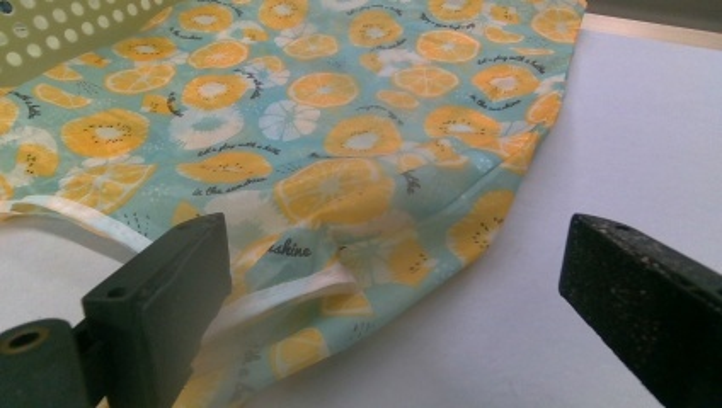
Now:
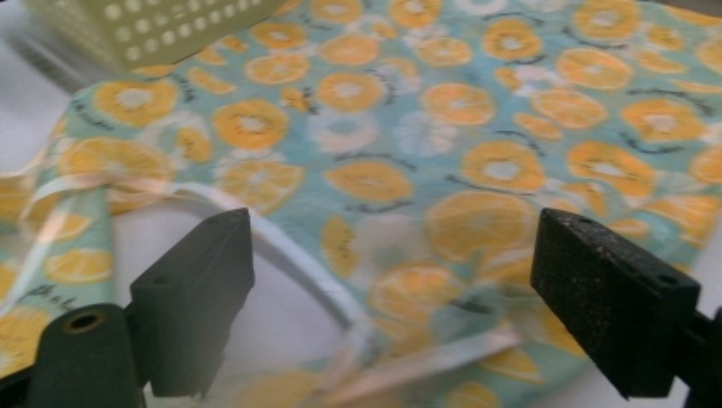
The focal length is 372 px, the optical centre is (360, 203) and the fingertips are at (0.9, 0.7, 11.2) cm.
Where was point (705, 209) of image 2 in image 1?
[525, 141]
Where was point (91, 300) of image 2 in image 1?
out of view
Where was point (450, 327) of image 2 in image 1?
[266, 273]
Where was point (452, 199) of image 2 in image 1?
[304, 170]
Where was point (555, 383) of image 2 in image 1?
[387, 313]
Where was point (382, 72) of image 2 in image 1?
[250, 70]
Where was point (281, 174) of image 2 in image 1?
[130, 172]
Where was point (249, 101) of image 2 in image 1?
[107, 111]
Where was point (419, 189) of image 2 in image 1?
[279, 168]
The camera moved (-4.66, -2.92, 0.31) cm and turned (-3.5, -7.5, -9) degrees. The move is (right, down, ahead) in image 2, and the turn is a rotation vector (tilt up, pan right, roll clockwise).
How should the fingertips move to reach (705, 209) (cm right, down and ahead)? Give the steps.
Match in image 1: (525, 141)
Lens distortion: small
Corrected for the turn = (525, 141) rotated by (3.5, 7.5, 9) degrees = (600, 145)
Parallax in x = 600 - 705 = -105 px
Pixels from centre = 600 - 360 = 240 px
Depth = (focal length * move right - pixels from centre * move ahead) / parallax = (372 * (-4.66) - 240 * 0.31) / (-105) = (-1733.52 - 74.4) / (-105) = -1807.92 / (-105) = 17.2 cm
Right of the camera: about 16.2 cm
Down from the camera: about 0.3 cm
Offset = (right, down, depth) - fingertips = (16.2, 0.3, 17.2) - (0.9, 0.7, 11.2) = (15.3, -0.4, 6.0) cm
Between the fingers? no
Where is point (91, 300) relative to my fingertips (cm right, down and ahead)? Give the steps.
Match in image 1: out of view, so can't triangulate
Depth by eye: about 15.8 cm
Right of the camera: about -11.6 cm
Down from the camera: about 4.2 cm
Offset = (right, down, depth) - fingertips = (-11.6, 4.2, 15.8) - (0.9, 0.7, 11.2) = (-12.5, 3.5, 4.6) cm
Between the fingers? no
